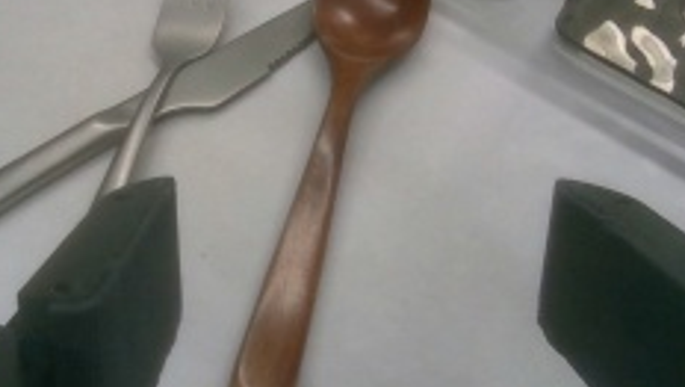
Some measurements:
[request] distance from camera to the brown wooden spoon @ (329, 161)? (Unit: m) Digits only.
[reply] 0.190
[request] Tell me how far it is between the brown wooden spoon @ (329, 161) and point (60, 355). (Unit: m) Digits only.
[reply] 0.130
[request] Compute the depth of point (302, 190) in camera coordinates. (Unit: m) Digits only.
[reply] 0.186
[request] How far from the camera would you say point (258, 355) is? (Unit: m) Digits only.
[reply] 0.158
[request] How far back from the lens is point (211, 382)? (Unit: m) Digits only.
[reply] 0.160
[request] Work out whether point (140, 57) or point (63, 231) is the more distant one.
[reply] point (140, 57)
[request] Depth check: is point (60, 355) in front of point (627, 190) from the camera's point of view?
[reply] yes
